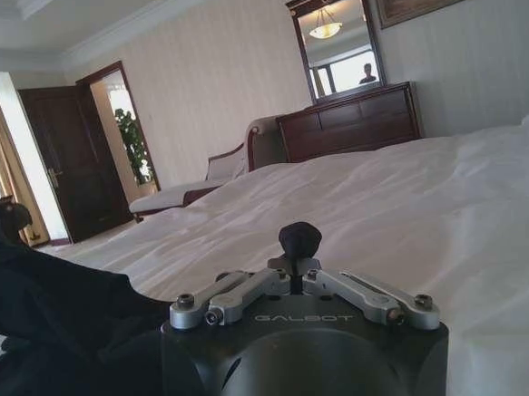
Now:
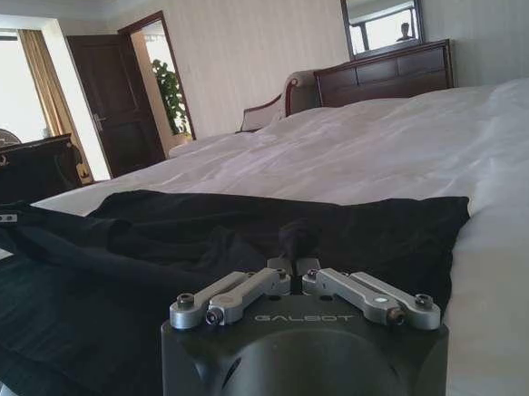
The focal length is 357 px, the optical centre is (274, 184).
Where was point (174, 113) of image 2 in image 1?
[140, 162]
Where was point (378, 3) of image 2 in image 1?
[337, 47]
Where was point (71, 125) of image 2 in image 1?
[25, 182]
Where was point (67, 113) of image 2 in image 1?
[21, 170]
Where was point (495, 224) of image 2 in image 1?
out of view
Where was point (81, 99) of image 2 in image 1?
[34, 153]
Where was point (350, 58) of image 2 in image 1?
[313, 102]
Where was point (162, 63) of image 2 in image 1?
[126, 112]
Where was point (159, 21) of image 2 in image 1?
[118, 71]
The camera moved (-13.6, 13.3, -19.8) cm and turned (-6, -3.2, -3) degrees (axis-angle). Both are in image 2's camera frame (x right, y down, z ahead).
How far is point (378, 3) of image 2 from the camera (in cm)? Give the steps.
Same point in image 1: (337, 47)
Lens distortion: small
Corrected for the turn = (337, 47) rotated by (6, 3.2, 3) degrees = (370, 4)
Parallax in x = 370 - 378 = -8 px, too small to triangulate
Estimated depth ~ 323.4 cm
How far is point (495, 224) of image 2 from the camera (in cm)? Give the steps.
Same point in image 1: out of view, so can't triangulate
Estimated depth ~ 31.8 cm
